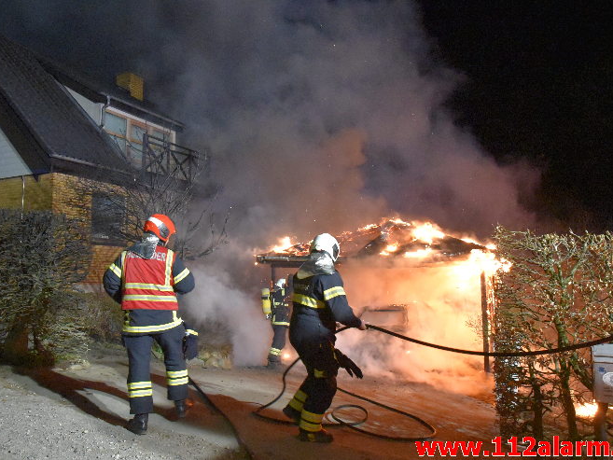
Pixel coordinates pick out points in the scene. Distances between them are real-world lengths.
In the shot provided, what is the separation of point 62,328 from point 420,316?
32.3 ft

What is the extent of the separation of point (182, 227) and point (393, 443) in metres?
7.72

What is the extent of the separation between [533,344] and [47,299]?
17.9 feet

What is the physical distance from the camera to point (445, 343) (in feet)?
43.0

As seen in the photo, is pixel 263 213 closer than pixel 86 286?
No

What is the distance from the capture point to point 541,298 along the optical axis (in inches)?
167

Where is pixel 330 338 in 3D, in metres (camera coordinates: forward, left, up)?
(4.11, -0.21, -0.93)

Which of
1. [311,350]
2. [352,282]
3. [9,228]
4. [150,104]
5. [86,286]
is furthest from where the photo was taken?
[150,104]

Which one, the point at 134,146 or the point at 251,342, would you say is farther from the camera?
the point at 134,146

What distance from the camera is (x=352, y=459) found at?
3.57m

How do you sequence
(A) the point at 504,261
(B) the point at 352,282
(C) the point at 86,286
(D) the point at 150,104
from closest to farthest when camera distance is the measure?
1. (A) the point at 504,261
2. (C) the point at 86,286
3. (B) the point at 352,282
4. (D) the point at 150,104

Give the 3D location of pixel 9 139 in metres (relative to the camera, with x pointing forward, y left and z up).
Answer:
(11.65, 7.21, 2.20)

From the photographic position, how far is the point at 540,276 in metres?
4.34

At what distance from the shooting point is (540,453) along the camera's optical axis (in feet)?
12.3

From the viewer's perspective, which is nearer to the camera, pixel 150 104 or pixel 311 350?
pixel 311 350

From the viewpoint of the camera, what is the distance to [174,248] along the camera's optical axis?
32.1 feet

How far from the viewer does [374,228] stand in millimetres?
13578

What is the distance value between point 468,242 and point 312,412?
29.6 ft

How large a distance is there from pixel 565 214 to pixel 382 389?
14828 mm

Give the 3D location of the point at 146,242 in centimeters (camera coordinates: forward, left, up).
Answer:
(413, 137, -11)

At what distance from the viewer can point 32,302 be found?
582cm

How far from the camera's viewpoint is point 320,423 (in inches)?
154

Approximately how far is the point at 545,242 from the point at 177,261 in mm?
3222
